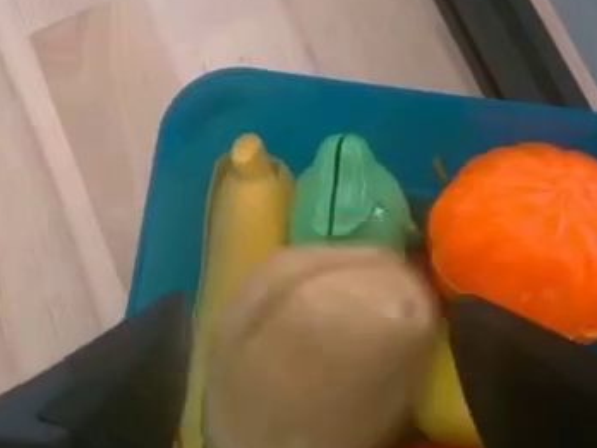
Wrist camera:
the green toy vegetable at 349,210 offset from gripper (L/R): Right by 0.4 inches.
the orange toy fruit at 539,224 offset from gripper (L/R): Right by 2.0 inches.
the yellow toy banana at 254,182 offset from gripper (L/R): Left by 0.5 inches.
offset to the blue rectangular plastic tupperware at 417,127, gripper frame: Right by 1.0 inches, up by 1.3 inches, forward by 1.6 inches.
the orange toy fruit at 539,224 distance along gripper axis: 0.8 inches.
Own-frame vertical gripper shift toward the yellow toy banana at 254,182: Up.
